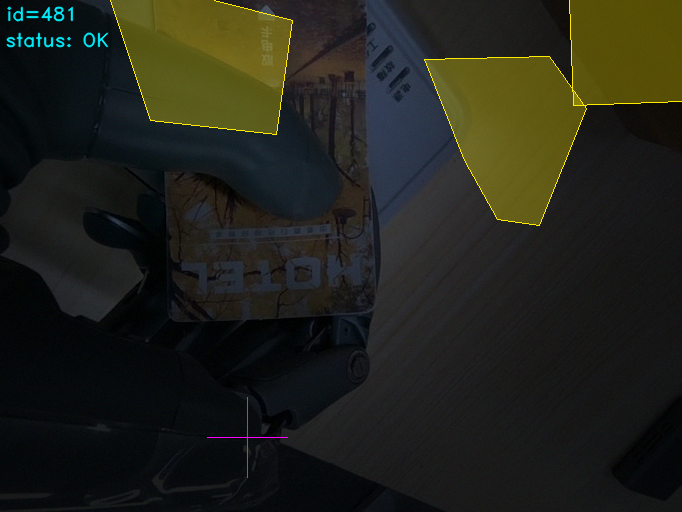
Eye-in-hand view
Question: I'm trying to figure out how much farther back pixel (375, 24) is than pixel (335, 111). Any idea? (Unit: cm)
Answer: 3.9 centimeters

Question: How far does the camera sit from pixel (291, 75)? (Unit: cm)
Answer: 12.4 centimeters

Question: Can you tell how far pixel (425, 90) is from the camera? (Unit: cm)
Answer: 18.0 centimeters

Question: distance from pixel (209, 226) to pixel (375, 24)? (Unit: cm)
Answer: 9.9 centimeters

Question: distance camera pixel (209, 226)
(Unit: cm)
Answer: 12.3 centimeters

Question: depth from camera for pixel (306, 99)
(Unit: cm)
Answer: 12.6 centimeters

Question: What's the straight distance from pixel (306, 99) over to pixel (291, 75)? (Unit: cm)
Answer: 0.8 centimeters

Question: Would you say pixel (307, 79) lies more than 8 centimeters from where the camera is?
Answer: yes

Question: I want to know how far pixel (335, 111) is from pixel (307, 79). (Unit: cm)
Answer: 1.1 centimeters

